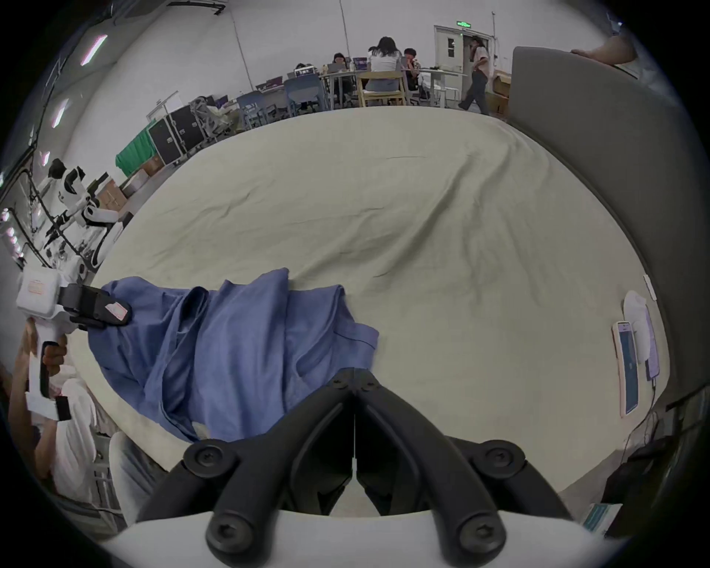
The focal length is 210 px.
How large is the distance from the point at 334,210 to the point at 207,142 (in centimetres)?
622.6

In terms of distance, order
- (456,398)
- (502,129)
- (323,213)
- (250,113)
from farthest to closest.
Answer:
(250,113) → (502,129) → (323,213) → (456,398)

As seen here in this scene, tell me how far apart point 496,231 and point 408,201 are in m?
0.154

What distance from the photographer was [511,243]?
262mm

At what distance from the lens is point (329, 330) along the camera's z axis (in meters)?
0.212

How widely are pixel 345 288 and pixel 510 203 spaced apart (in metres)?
0.356

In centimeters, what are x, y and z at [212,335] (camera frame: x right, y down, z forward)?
(-17.6, 6.4, 21.8)

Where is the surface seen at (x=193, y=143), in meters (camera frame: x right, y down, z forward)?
(-3.835, -3.344, 3.257)

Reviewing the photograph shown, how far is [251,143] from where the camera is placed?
0.739 meters

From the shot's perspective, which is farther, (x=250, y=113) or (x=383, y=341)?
(x=250, y=113)

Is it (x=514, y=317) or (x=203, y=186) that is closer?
(x=514, y=317)

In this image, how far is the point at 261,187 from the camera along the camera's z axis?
16.93 inches

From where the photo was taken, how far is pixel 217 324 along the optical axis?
0.733 ft

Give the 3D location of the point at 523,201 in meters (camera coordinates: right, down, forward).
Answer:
(0.343, -0.169, 0.317)

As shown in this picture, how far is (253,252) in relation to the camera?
1.010 feet

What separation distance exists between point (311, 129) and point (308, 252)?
0.719 metres

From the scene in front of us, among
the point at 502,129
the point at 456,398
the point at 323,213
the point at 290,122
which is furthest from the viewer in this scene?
the point at 290,122

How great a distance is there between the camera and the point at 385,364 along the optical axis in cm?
19.8

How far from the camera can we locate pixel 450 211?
1.009 ft

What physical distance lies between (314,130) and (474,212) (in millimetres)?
705

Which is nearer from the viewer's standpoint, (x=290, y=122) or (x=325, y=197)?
(x=325, y=197)

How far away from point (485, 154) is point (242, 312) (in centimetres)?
66.7

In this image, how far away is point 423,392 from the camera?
6.99 inches
